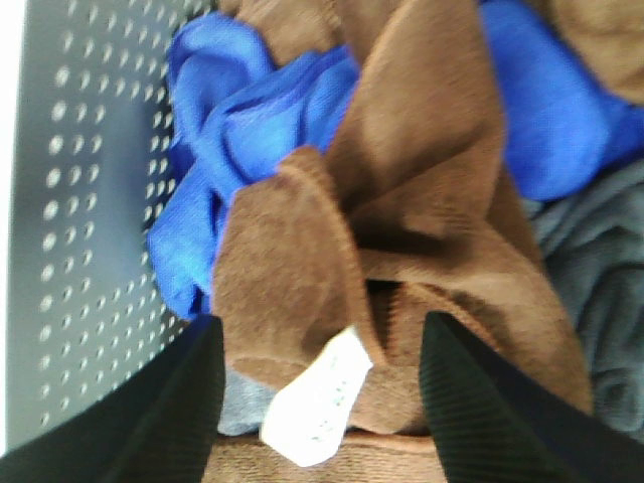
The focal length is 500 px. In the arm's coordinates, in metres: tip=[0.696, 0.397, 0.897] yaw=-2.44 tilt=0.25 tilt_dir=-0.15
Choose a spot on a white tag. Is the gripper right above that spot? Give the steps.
White tag: at (321, 397)
Spot straight below the gripper: (324, 338)
Gap right in the picture ≈ 0.000 m
Gap up in the picture ≈ -0.013 m
Picture right, in the arm's axes = (cos(yaw), sin(yaw)) = (cos(-2.44), sin(-2.44)) = (-0.764, -0.645)
Picture up, in the arm's axes = (-sin(yaw), cos(yaw)) = (0.645, -0.764)
Move = gap right × picture right + gap up × picture up = 0.000 × (-0.764, -0.645) + (-0.013) × (0.645, -0.764) = (-0.008, 0.010) m
Target = tip + move = (0.696, 0.397) + (-0.008, 0.010) = (0.688, 0.407) m
Distance to move = √((-0.008)² + 0.010²) = 0.013 m
Lined up (within 0.02 m)? 0.013 < 0.02, so yes
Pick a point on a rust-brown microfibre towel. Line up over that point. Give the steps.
Rust-brown microfibre towel: at (423, 201)
Spot straight below the gripper: (324, 338)
Gap right in the picture ≈ 0.026 m
Gap up in the picture ≈ 0.032 m
Picture right, in the arm's axes = (cos(yaw), sin(yaw)) = (cos(-2.44), sin(-2.44)) = (-0.764, -0.645)
Picture up, in the arm's axes = (-sin(yaw), cos(yaw)) = (0.645, -0.764)
Move = gap right × picture right + gap up × picture up = 0.026 × (-0.764, -0.645) + 0.032 × (0.645, -0.764) = (0.001, -0.041) m
Target = tip + move = (0.696, 0.397) + (0.001, -0.041) = (0.697, 0.356) m
Distance to move = √(0.001² + (-0.041)²) = 0.041 m
Lined up to begin with (within 0.02 m)? 0.041 ≥ 0.02, so no
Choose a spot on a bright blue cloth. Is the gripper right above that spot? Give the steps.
Bright blue cloth: at (252, 112)
Spot straight below the gripper: (324, 338)
Gap right in the picture ≈ -0.035 m
Gap up in the picture ≈ 0.058 m
Picture right, in the arm's axes = (cos(yaw), sin(yaw)) = (cos(-2.44), sin(-2.44)) = (-0.764, -0.645)
Picture up, in the arm's axes = (-sin(yaw), cos(yaw)) = (0.645, -0.764)
Move = gap right × picture right + gap up × picture up = -0.035 × (-0.764, -0.645) + 0.058 × (0.645, -0.764) = (0.064, -0.022) m
Target = tip + move = (0.696, 0.397) + (0.064, -0.022) = (0.760, 0.375) m
Distance to move = √(0.064² + (-0.022)²) = 0.068 m
Lined up (within 0.02 m)? 0.068 ≥ 0.02, so no
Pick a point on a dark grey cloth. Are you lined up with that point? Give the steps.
Dark grey cloth: at (595, 282)
Spot straight below the gripper: (324, 338)
Gap right in the picture ≈ 0.095 m
Gap up in the picture ≈ -0.003 m
Picture right, in the arm's axes = (cos(yaw), sin(yaw)) = (cos(-2.44), sin(-2.44)) = (-0.764, -0.645)
Picture up, in the arm's axes = (-sin(yaw), cos(yaw)) = (0.645, -0.764)
Move = gap right × picture right + gap up × picture up = 0.095 × (-0.764, -0.645) + (-0.003) × (0.645, -0.764) = (-0.075, -0.059) m
Target = tip + move = (0.696, 0.397) + (-0.075, -0.059) = (0.621, 0.338) m
Distance to move = √((-0.075)² + (-0.059)²) = 0.095 m
Lined up (within 0.02 m)? 0.095 ≥ 0.02, so no
